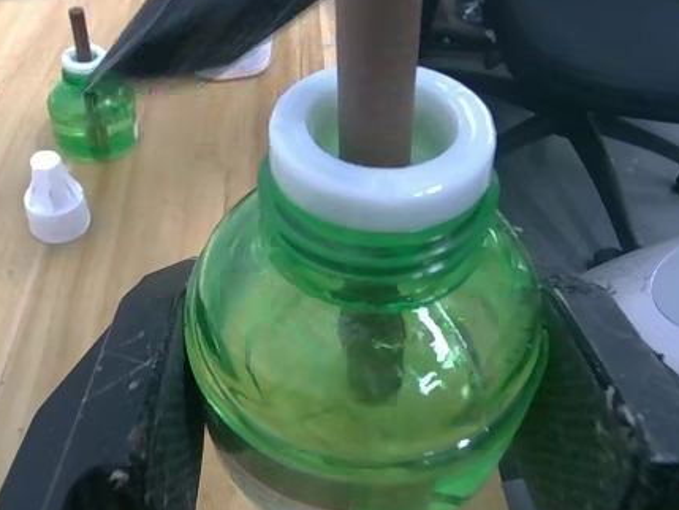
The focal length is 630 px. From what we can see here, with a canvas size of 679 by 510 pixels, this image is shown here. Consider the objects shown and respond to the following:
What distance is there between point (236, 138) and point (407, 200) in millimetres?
300

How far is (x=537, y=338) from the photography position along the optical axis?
0.08m

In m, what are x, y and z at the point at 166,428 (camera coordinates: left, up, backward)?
(0.018, -0.018, -0.065)

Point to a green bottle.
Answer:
(363, 357)

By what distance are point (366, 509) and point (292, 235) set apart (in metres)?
0.03

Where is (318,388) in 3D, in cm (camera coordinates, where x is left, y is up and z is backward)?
(0.2, -1.4, -6.5)

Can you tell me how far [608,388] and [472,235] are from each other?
0.069ft

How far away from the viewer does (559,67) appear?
843mm

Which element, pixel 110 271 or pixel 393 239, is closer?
pixel 393 239

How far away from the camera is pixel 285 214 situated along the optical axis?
6.3 centimetres

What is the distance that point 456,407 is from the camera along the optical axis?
0.227ft

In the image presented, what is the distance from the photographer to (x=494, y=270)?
0.241 ft

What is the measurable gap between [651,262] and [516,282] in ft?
0.90

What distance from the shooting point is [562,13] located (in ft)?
2.90

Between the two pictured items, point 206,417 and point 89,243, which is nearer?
point 206,417

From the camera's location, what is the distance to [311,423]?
66mm

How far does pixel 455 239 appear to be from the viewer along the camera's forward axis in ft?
0.21

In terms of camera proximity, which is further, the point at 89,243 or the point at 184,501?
the point at 89,243
